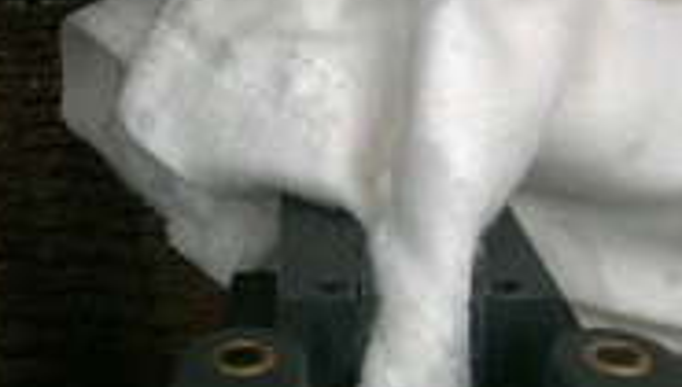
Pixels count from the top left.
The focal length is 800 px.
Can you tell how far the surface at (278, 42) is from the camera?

Close to 0.095 m.

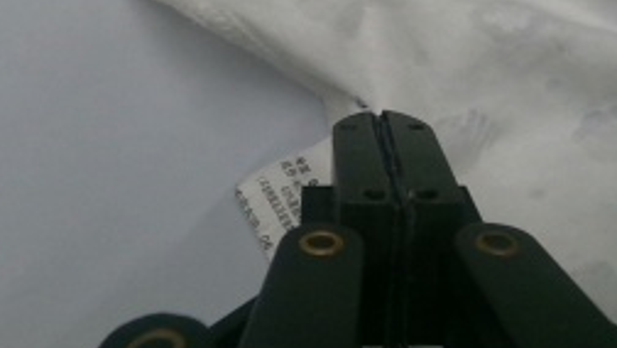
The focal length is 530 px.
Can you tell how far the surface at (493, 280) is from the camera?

Close to 0.065 m.

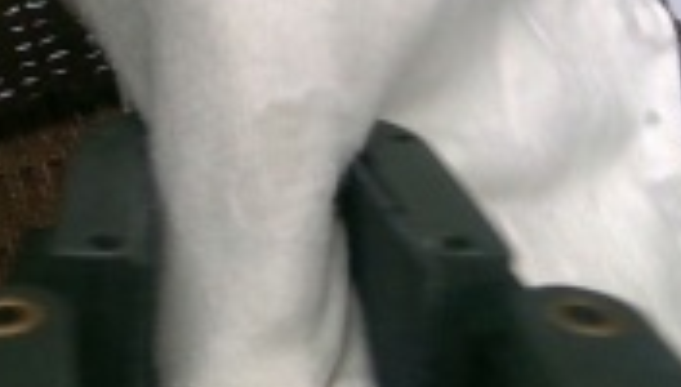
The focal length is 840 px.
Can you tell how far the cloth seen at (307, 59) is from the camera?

Close to 0.096 m.

